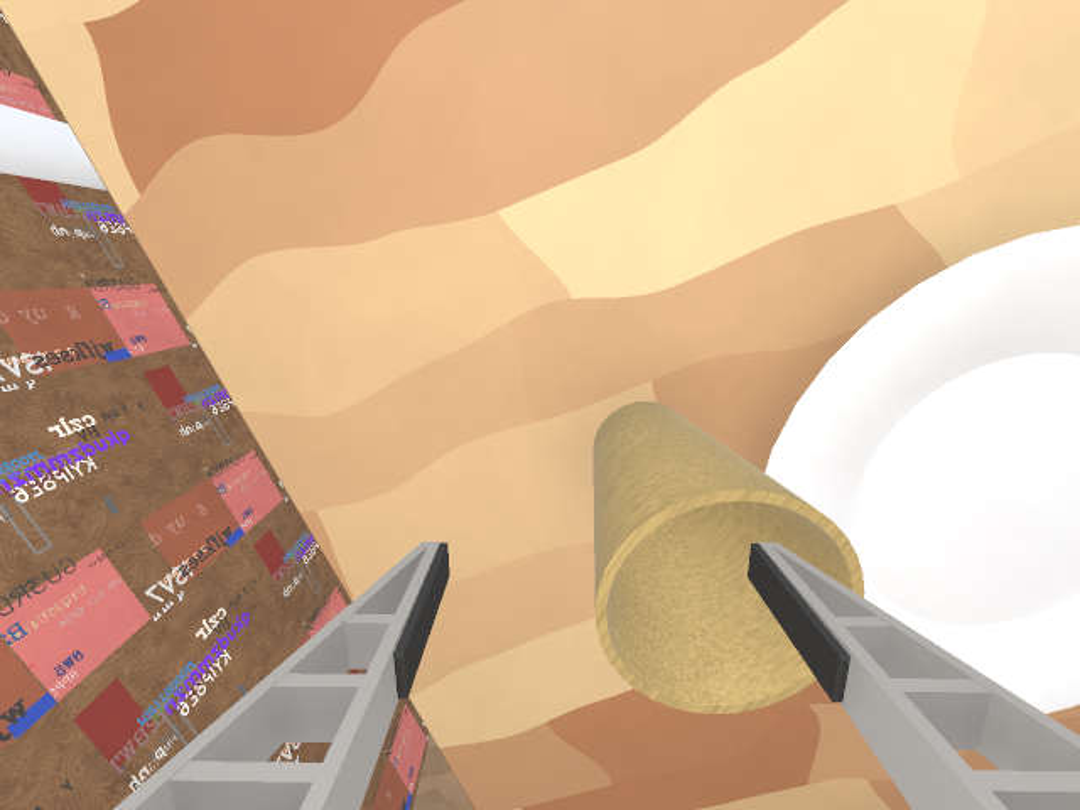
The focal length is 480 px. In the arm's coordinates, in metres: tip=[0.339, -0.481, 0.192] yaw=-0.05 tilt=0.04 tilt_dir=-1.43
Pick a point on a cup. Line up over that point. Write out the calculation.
Cup: pixel (697, 564)
Going straight down, the gripper lands at: (568, 393)
Error right in the picture ≈ 0.049 m
Error up in the picture ≈ -0.053 m
Picture right, in the arm's axes = (cos(yaw), sin(yaw)) = (cos(-0.05), sin(-0.05)) = (0.999, -0.050)
Picture up, in the arm's axes = (-sin(yaw), cos(yaw)) = (0.050, 0.999)
Move = error right × picture right + error up × picture up = 0.049 × (0.999, -0.050) + (-0.053) × (0.050, 0.999) = (0.046, -0.055) m
New position = tip + move = (0.339, -0.481) + (0.046, -0.055) = (0.385, -0.536) m
Length of the move = √(0.046² + (-0.055)²) = 0.072 m
Already lined up (within 0.02 m)? 0.072 ≥ 0.02, so no
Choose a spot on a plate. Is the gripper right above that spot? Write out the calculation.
Plate: pixel (962, 461)
Going straight down, the gripper lands at: (568, 393)
Error right in the picture ≈ 0.191 m
Error up in the picture ≈ -0.034 m
Picture right, in the arm's axes = (cos(yaw), sin(yaw)) = (cos(-0.05), sin(-0.05)) = (0.999, -0.050)
Picture up, in the arm's axes = (-sin(yaw), cos(yaw)) = (0.050, 0.999)
Move = error right × picture right + error up × picture up = 0.191 × (0.999, -0.050) + (-0.034) × (0.050, 0.999) = (0.189, -0.044) m
New position = tip + move = (0.339, -0.481) + (0.189, -0.044) = (0.528, -0.525) m
Length of the move = √(0.189² + (-0.044)²) = 0.194 m
Lined up (within 0.02 m)? 0.194 ≥ 0.02, so no
